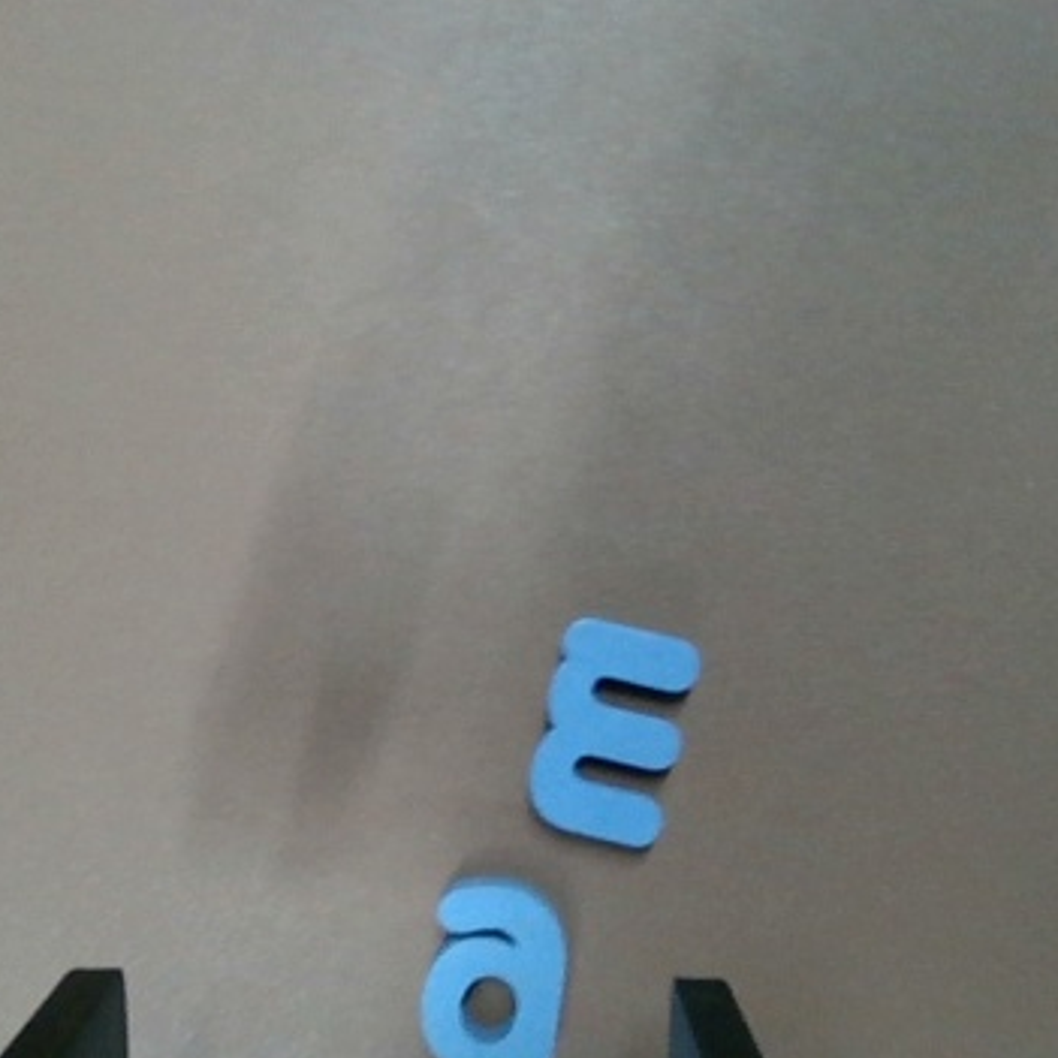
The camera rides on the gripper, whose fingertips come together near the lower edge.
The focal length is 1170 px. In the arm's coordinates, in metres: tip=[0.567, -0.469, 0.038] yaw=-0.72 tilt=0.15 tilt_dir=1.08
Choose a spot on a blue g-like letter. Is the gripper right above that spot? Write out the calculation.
Blue g-like letter: pixel (504, 929)
Going straight down, the gripper lands at: (419, 986)
Error right in the picture ≈ 0.015 m
Error up in the picture ≈ 0.009 m
Picture right, in the arm's axes = (cos(yaw), sin(yaw)) = (cos(-0.72), sin(-0.72)) = (0.752, -0.659)
Picture up, in the arm's axes = (-sin(yaw), cos(yaw)) = (0.659, 0.752)
Move = error right · picture right + error up · picture up = 0.015 · (0.752, -0.659) + 0.009 · (0.659, 0.752) = (0.017, -0.003) m
Goal = tip + move = (0.567, -0.469) + (0.017, -0.003) = (0.584, -0.472) m
Distance to move = √(0.017² + (-0.003)²) = 0.017 m
Lined up (within 0.02 m)? 0.017 < 0.02, so yes
